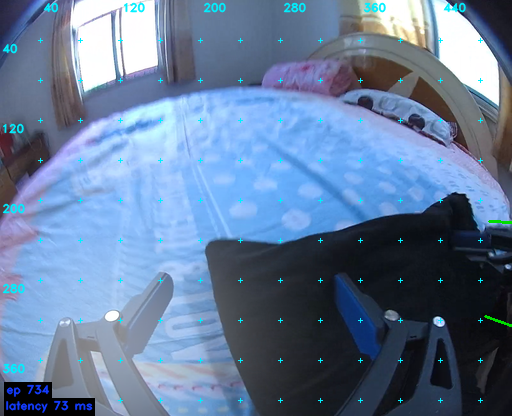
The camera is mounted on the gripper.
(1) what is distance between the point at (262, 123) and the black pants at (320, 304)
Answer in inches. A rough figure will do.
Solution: 17 inches.
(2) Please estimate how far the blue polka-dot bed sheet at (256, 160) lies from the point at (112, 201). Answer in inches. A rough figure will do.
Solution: 9 inches.
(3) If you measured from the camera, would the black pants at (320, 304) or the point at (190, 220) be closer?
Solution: The black pants at (320, 304).
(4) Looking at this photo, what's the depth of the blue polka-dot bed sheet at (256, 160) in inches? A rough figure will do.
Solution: 12 inches.
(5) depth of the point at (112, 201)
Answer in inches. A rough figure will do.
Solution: 10 inches.
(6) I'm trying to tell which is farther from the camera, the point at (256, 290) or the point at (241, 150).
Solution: The point at (241, 150).
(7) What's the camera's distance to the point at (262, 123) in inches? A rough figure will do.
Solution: 17 inches.
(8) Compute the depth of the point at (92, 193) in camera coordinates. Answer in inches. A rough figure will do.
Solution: 11 inches.
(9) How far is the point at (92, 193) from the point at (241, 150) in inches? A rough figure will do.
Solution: 11 inches.
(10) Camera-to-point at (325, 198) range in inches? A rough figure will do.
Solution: 9 inches.
